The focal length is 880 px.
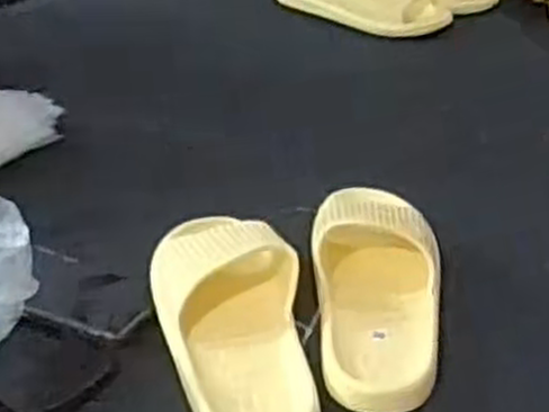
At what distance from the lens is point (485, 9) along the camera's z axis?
124.4cm

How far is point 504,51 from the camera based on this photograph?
114.2 cm

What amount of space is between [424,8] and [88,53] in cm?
46.5

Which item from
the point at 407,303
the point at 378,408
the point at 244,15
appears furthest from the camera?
the point at 244,15

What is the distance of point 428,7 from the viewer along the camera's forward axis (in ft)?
4.022

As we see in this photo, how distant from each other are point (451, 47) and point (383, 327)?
0.626 m

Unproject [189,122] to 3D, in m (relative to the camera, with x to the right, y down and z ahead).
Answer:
(-0.104, -0.104, 1.096)

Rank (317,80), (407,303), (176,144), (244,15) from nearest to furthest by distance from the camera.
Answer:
(407,303) < (176,144) < (317,80) < (244,15)

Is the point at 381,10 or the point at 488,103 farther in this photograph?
the point at 381,10

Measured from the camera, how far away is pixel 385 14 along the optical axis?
3.904 feet

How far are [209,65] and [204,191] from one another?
0.276 metres

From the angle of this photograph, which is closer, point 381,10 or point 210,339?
point 210,339

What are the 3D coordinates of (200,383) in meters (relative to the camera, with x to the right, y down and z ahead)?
(-0.051, 0.124, 0.622)

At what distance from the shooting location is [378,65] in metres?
1.176

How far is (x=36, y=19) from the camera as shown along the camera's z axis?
1.222 metres

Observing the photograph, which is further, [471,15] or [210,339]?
[471,15]

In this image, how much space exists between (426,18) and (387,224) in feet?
1.870

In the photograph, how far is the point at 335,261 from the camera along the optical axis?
711 millimetres

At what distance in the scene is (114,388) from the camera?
63.5cm

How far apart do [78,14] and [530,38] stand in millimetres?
628

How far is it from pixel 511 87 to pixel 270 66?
32.4 cm

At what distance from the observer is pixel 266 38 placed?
1238 mm

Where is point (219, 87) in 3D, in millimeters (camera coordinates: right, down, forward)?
(-71, -156, 1162)
